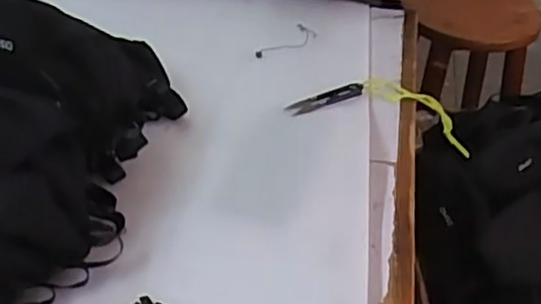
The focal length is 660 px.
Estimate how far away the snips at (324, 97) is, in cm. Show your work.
Endpoints: (286, 111), (364, 87)
True size ≈ 8.8 cm
Apparent size = √((364 − 286)² + (111 − 87)²) = 82 px
Distance = focal length × true size ÷ apparent size = 660 × 8.8 ÷ 82 = 70.8 cm
